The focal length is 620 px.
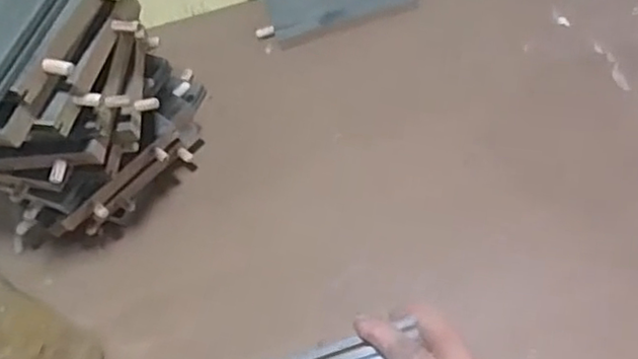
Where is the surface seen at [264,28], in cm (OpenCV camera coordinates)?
(-5.4, -15.9, 66.3)

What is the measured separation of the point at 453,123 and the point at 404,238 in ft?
0.404

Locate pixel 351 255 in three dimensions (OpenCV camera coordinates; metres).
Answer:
(0.031, 0.065, 0.535)

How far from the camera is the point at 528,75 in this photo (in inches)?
22.94

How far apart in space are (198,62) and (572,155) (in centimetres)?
39.2

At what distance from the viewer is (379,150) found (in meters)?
0.573

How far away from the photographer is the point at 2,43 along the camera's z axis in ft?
1.289

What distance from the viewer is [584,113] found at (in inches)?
21.61

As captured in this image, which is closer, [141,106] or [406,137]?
[141,106]

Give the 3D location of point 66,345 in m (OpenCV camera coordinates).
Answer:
(-0.169, 0.113, 0.464)

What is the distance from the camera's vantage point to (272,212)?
56.4 centimetres

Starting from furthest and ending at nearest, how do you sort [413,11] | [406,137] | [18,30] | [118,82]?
[413,11] → [406,137] → [118,82] → [18,30]

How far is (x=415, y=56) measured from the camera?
2.017 ft

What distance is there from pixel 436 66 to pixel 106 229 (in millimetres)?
343

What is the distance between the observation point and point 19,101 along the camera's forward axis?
40.4cm

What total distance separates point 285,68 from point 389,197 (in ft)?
0.622

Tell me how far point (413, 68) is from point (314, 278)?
0.757 feet

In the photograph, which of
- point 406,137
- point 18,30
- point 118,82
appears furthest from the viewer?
point 406,137

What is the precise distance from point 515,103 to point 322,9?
230 millimetres

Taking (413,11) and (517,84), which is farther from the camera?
(413,11)

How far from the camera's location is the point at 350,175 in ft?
1.859

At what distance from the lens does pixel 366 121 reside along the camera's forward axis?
592 millimetres

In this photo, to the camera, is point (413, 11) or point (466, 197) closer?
point (466, 197)
